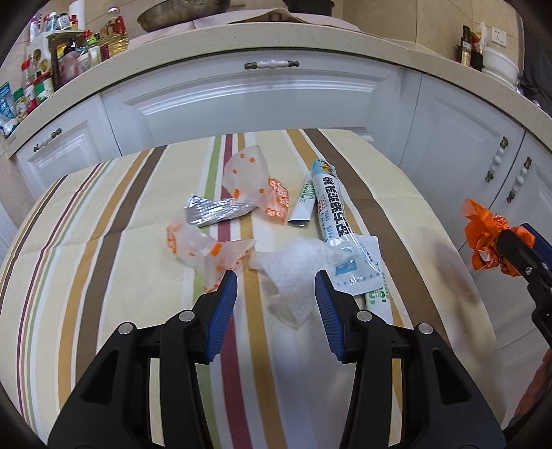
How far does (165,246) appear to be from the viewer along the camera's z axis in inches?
7.15

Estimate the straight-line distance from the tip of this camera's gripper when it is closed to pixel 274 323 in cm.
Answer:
3.3

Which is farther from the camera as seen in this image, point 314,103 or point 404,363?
point 314,103

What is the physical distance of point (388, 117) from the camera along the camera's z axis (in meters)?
0.54

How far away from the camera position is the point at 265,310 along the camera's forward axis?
0.461ft

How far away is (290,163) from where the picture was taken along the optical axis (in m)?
0.27

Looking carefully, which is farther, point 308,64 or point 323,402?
point 308,64

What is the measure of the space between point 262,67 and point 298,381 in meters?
0.48

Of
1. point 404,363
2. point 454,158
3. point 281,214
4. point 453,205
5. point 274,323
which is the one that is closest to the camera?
point 404,363

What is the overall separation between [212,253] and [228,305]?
1.80 inches

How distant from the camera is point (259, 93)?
41.3 cm

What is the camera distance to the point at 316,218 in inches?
7.93

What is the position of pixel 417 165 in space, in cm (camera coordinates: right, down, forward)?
(43.3, -17.7, 53.2)

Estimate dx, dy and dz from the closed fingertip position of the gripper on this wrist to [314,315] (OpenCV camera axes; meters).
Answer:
(0.026, 0.029, 0.006)

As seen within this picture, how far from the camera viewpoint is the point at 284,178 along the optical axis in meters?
0.25

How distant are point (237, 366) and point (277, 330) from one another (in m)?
0.04

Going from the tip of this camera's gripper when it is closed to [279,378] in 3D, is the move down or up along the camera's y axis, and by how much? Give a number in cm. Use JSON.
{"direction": "down", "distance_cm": 6.1}

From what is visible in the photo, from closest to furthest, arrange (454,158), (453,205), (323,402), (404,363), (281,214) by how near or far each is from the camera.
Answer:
(404,363)
(323,402)
(281,214)
(454,158)
(453,205)

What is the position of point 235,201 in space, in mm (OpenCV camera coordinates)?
(-39, -20, 196)

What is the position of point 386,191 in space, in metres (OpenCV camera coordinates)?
(0.132, -0.039, 0.231)

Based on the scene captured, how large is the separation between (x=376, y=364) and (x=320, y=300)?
0.06 m

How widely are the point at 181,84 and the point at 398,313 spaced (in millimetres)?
508

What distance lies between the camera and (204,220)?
19.0 centimetres

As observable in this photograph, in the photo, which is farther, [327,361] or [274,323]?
[274,323]

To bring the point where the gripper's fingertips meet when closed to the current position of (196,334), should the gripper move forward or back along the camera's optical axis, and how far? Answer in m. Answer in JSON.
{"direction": "back", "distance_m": 0.061}

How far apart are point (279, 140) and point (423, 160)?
468mm

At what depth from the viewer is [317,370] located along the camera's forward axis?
4.31 inches
